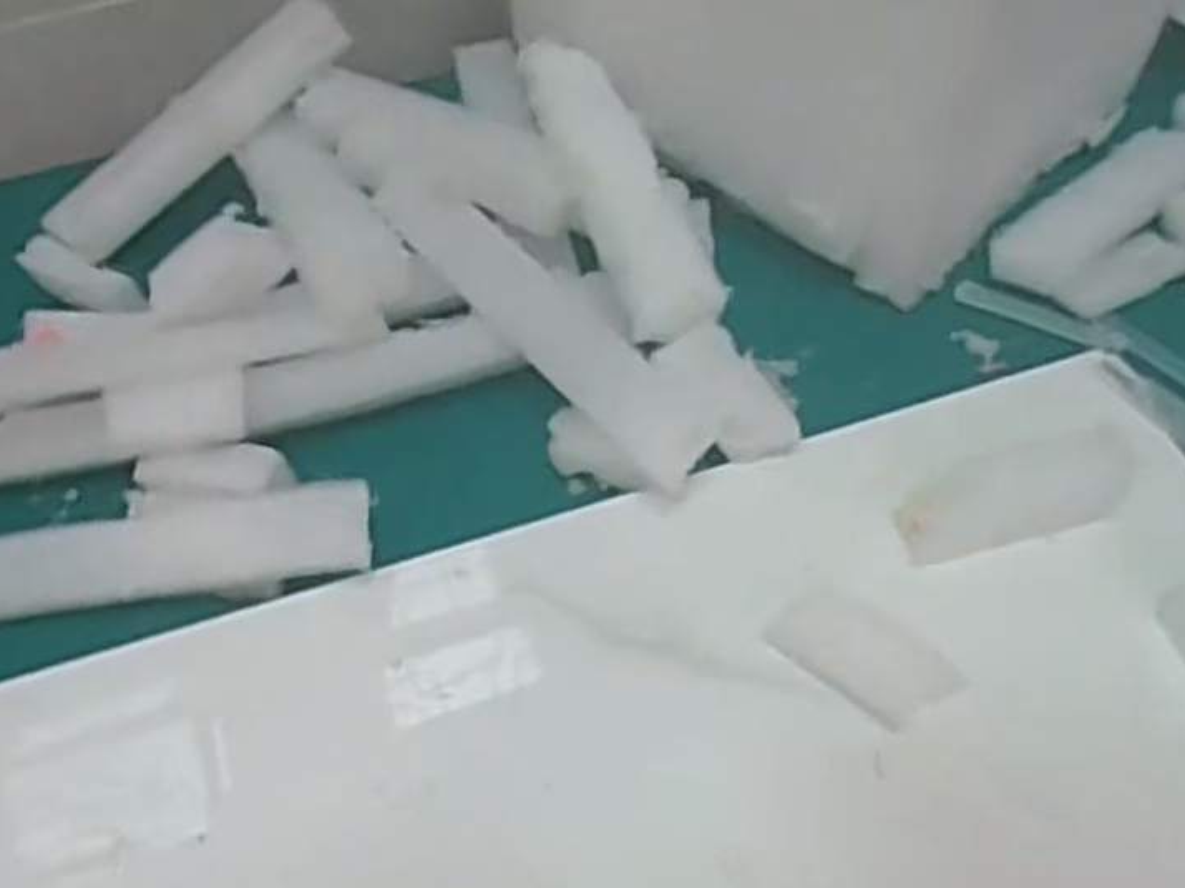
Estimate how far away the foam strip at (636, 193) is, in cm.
48.0
